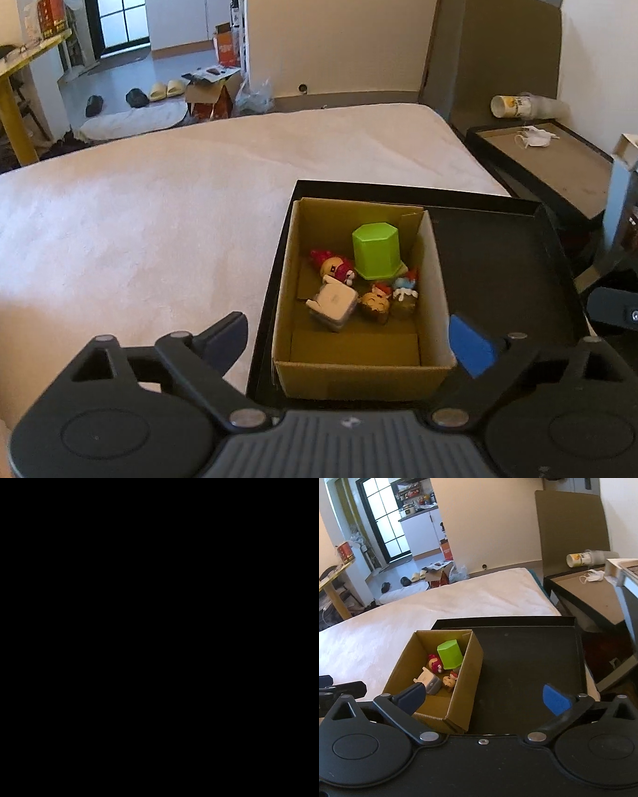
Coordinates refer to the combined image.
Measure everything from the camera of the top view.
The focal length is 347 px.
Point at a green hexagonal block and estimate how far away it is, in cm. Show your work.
Position in the image: (377, 250)
Edges: (370, 223), (384, 281)
Apparent span = sqrt((384 - 370)**2 + (281 - 223)**2) = 60 px
True span ~ 6.8 cm
Distance from the camera = focal length * true span / apparent span = 347 * 6.8 / 60 = 39.3 cm
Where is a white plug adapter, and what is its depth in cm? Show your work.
Position in the image: (333, 302)
Edges: (319, 320), (345, 284)
Apparent span = sqrt((345 - 319)**2 + (320 - 284)**2) = 44 px
True span ~ 4.6 cm
Distance from the camera = focal length * true span / apparent span = 347 * 4.6 / 44 = 36.3 cm
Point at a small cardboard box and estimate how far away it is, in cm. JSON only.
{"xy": [429, 248], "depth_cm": 35.8}
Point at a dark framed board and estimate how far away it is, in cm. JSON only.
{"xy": [550, 155], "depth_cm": 73.7}
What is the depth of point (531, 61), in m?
0.805
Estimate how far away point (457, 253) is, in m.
0.469
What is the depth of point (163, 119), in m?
1.476
